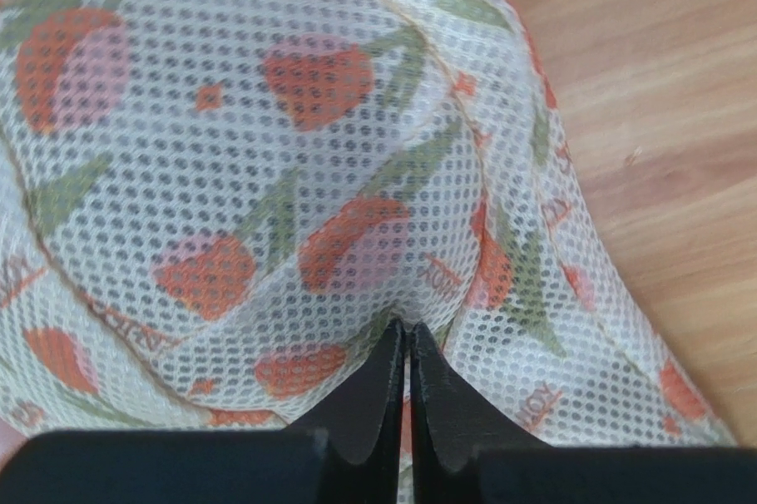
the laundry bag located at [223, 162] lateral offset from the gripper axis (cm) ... 3.9 left
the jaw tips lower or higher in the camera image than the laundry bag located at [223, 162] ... lower
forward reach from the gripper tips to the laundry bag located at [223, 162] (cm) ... 0.8
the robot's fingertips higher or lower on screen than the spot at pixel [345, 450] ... higher
